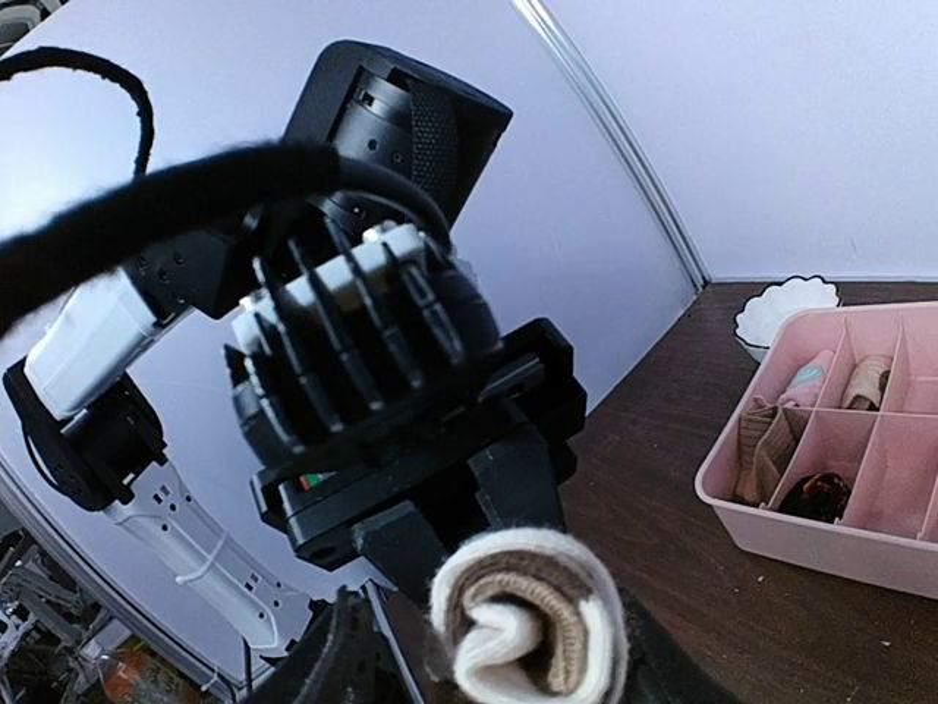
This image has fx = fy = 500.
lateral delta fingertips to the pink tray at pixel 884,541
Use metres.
Looks like 0.238 metres to the right.
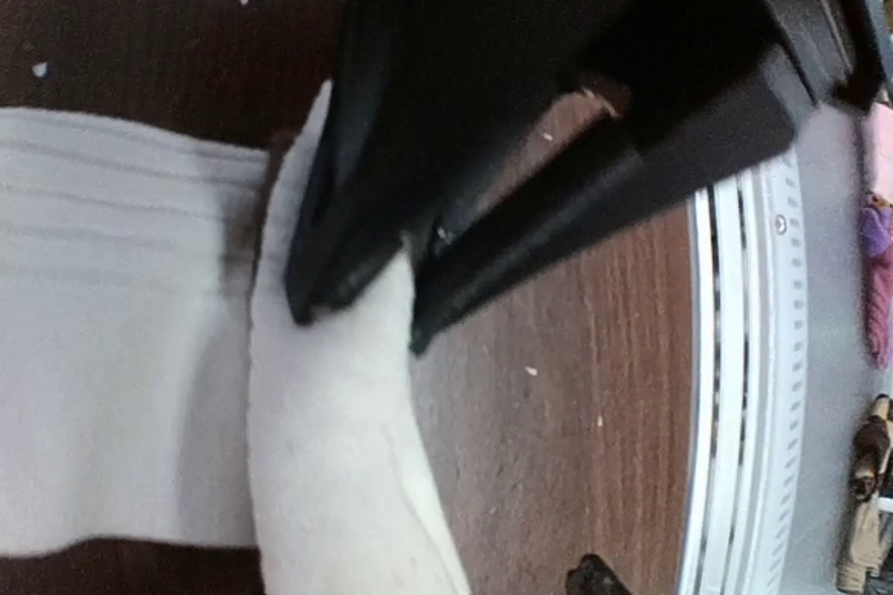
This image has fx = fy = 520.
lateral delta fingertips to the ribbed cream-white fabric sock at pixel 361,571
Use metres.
Looks like 0.012 metres to the left.
